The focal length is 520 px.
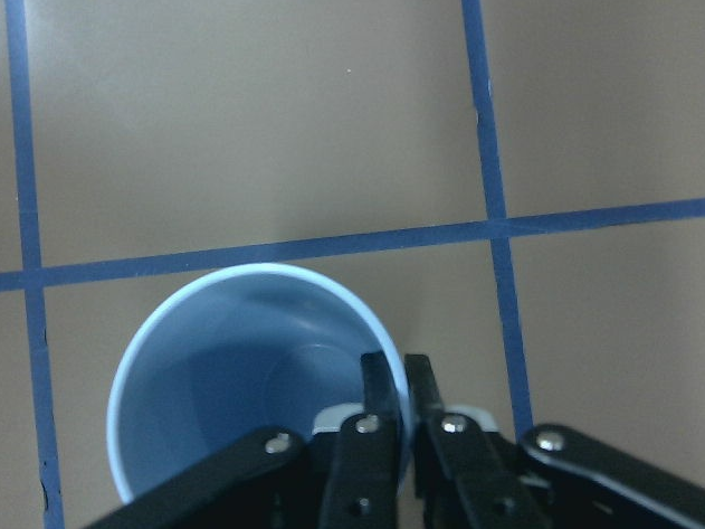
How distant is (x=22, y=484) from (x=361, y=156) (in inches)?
9.43

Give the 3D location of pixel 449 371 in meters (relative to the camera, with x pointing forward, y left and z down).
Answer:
(0.265, -0.049, 0.054)

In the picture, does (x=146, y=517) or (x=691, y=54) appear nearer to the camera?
(x=146, y=517)

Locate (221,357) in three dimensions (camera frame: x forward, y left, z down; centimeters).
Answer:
(19.7, 4.9, 3.5)

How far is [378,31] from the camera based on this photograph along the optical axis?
27.2 centimetres

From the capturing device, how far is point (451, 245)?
0.267 meters

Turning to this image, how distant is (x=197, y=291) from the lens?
160mm

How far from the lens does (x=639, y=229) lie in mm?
266

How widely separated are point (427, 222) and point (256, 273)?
12.8cm

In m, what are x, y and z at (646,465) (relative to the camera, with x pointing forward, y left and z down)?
(0.099, -0.056, 0.038)

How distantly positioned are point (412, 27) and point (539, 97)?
75mm

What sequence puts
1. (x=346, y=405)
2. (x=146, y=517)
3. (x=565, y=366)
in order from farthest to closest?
1. (x=565, y=366)
2. (x=346, y=405)
3. (x=146, y=517)

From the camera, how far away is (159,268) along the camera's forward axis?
0.269 metres

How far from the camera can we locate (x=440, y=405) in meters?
0.130

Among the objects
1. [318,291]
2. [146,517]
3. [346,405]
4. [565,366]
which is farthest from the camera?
[565,366]

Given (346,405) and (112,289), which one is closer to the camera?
(346,405)

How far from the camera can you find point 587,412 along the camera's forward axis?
0.860 ft

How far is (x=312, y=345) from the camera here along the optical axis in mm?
234

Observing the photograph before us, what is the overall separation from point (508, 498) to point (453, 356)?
0.184 m

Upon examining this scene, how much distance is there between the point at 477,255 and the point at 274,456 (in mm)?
184

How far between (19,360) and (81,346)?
0.033 m

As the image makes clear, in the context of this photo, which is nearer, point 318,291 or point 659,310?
point 318,291

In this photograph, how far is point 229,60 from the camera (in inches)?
10.73
